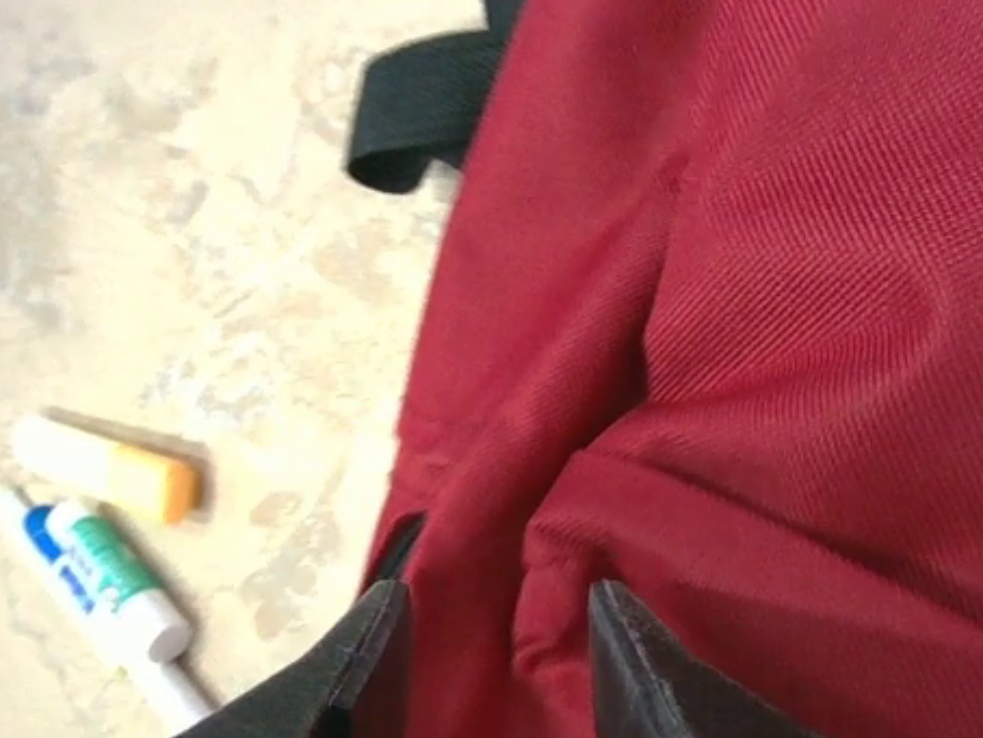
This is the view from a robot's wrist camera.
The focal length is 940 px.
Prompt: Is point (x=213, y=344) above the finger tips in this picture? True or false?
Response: true

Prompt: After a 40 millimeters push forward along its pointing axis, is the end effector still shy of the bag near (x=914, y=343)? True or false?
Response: false

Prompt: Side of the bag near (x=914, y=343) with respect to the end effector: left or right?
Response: right

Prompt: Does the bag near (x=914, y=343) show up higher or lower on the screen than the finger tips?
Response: higher

